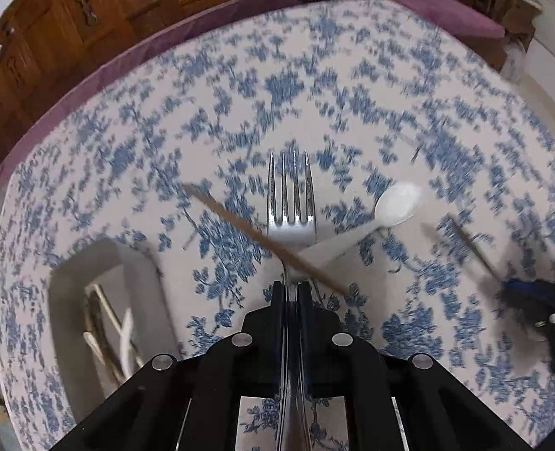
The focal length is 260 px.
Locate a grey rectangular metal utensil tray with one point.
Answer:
[66, 288]

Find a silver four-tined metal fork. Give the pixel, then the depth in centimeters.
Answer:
[292, 231], 14.3 centimeters

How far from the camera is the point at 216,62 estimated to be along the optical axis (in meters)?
0.343

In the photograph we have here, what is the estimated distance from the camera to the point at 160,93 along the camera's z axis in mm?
336

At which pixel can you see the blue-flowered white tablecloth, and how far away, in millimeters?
(376, 79), 273 millimeters

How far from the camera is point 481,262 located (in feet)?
0.568

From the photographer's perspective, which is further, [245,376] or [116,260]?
[116,260]

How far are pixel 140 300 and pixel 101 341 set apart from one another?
0.326 feet

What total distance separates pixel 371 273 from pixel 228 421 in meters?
0.166

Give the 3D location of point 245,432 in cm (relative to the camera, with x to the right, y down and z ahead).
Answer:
(-2.9, 16.6, 15.7)

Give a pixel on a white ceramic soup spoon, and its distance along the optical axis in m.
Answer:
(397, 202), 0.207 m

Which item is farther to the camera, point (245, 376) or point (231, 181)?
point (231, 181)

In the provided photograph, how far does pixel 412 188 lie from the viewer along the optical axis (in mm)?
211

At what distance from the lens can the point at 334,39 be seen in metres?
0.323

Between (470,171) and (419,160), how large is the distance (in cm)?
6.0

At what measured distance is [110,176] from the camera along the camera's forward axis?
0.287 meters

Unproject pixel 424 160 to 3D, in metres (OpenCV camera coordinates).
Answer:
(0.144, -0.065, 0.219)

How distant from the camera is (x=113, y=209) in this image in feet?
0.864

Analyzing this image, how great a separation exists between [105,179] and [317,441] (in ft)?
1.228

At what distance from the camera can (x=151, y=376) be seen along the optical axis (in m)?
0.061

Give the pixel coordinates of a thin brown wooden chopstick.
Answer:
[250, 234]

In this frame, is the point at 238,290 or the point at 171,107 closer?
the point at 238,290
